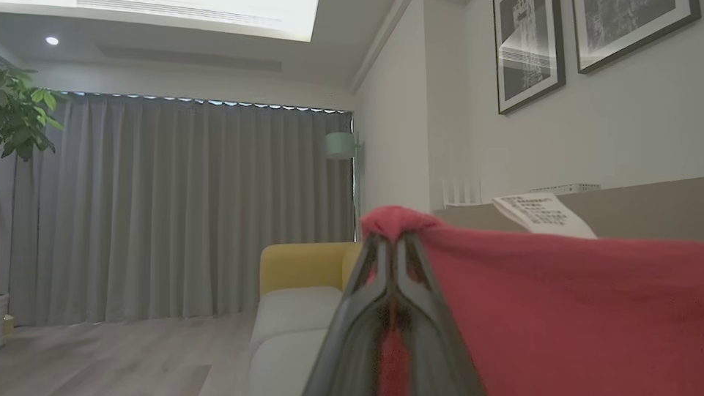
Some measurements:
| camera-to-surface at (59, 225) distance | 3.4 m. |
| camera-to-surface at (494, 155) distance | 1.9 m. |
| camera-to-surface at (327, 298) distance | 2.3 m. |
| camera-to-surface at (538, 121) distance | 1.5 m. |
